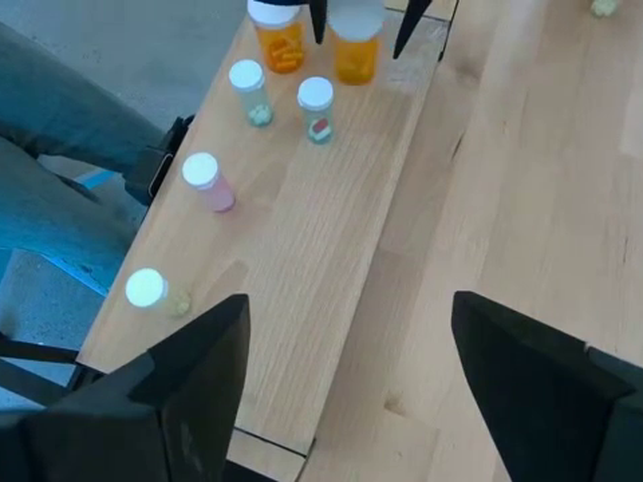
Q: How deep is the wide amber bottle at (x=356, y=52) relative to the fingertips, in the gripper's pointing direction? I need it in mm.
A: ~296 millimetres
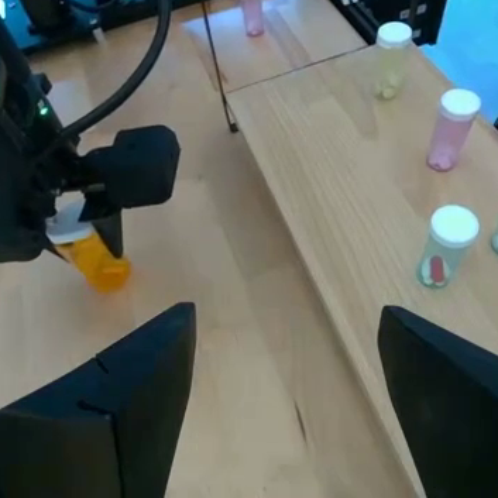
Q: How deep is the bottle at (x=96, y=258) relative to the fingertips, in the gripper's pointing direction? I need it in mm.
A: ~234 millimetres
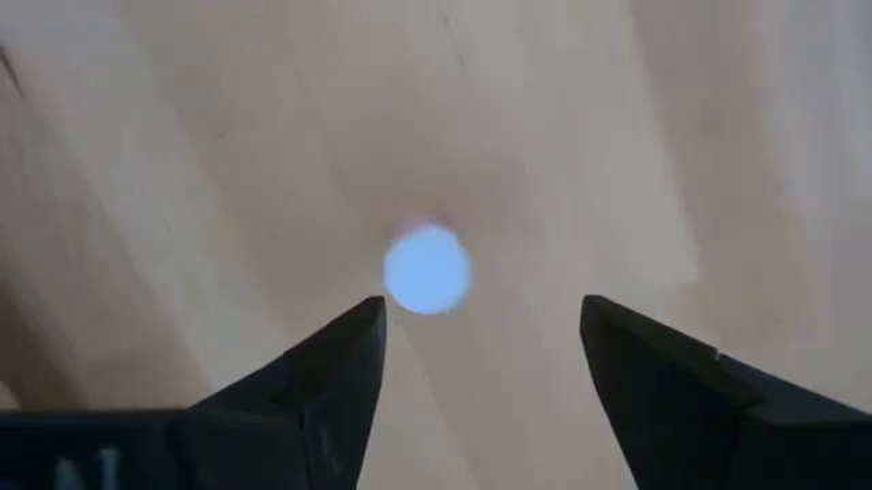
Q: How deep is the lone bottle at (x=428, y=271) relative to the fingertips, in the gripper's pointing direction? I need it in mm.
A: ~25 millimetres
